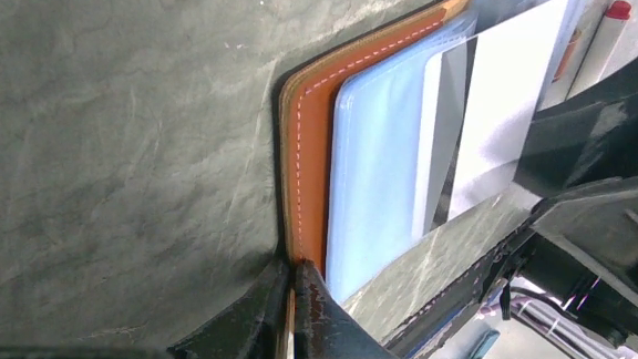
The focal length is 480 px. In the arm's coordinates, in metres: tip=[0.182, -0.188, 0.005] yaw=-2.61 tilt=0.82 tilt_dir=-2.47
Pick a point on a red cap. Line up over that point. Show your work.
Red cap: at (619, 12)
Going straight down, the gripper lands at: (284, 259)
Gap right in the image ~ 0.252 m
Gap up in the image ~ 0.010 m
Image right, in the arm's axes = (cos(yaw), sin(yaw)) = (cos(-2.61), sin(-2.61)) = (-0.862, -0.507)
Image up, in the arm's axes = (-sin(yaw), cos(yaw)) = (0.507, -0.862)
Move = gap right * image right + gap up * image up = 0.252 * (-0.862, -0.507) + 0.010 * (0.507, -0.862) = (-0.212, -0.136) m
Goal = tip + move = (0.182, -0.188) + (-0.212, -0.136) = (-0.030, -0.324) m
Distance to move = sqrt((-0.212)**2 + (-0.136)**2) = 0.252 m
Lined up before moving (within 0.02 m)? 0.252 >= 0.02, so no
